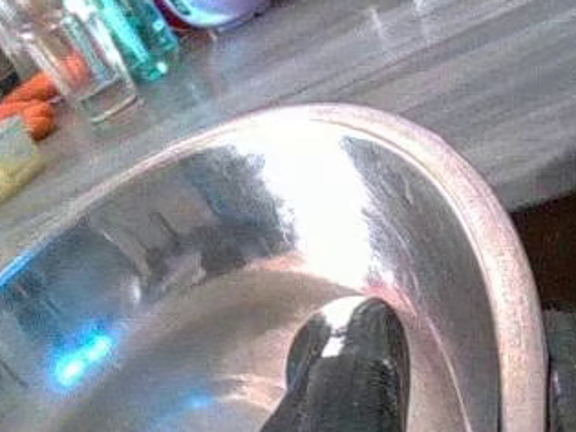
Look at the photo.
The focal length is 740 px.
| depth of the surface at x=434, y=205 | 4.6 inches |
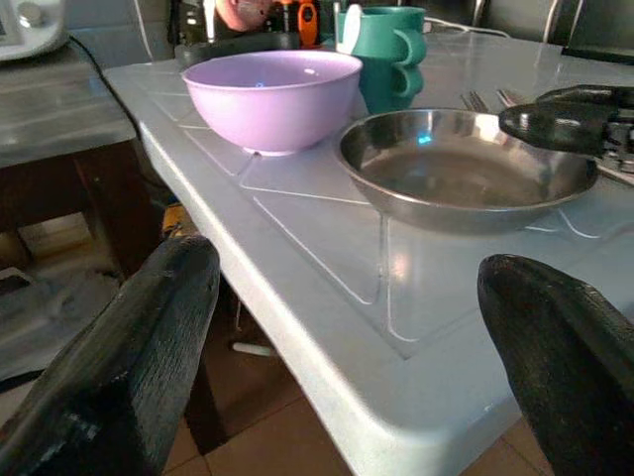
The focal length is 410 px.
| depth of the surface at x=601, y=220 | 9.3 inches |
